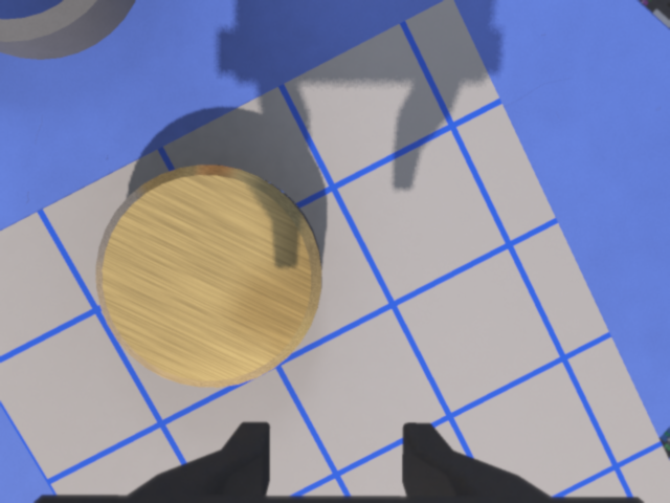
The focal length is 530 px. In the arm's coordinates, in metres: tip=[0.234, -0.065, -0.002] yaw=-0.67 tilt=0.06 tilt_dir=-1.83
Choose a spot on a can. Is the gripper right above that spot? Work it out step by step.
Can: at (208, 276)
Where the gripper would land: (328, 352)
Gap right in the image: about -0.046 m
Gap up in the image: about 0.039 m
Image right, in the arm's axes = (cos(yaw), sin(yaw)) = (cos(-0.67), sin(-0.67)) = (0.784, -0.621)
Image up, in the arm's axes = (-sin(yaw), cos(yaw)) = (0.621, 0.784)
Move = gap right * image right + gap up * image up = -0.046 * (0.784, -0.621) + 0.039 * (0.621, 0.784) = (-0.012, 0.059) m
Target = tip + move = (0.234, -0.065) + (-0.012, 0.059) = (0.222, -0.006) m
Distance to move = sqrt((-0.012)^2 + 0.059^2) = 0.060 m
Lined up (within 0.02 m)? 0.060 >= 0.02, so no
